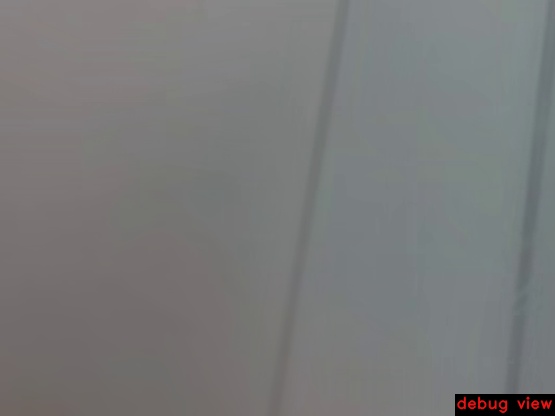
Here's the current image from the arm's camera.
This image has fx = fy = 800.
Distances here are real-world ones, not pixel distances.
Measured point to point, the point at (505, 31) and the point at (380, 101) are 11cm apart.
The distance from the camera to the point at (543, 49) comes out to 58cm.
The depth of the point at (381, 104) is 52cm.
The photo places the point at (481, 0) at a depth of 54cm.
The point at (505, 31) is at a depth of 54cm.
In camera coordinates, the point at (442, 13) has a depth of 53cm.
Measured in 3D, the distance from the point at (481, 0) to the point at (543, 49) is 7cm.
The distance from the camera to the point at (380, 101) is 52cm.
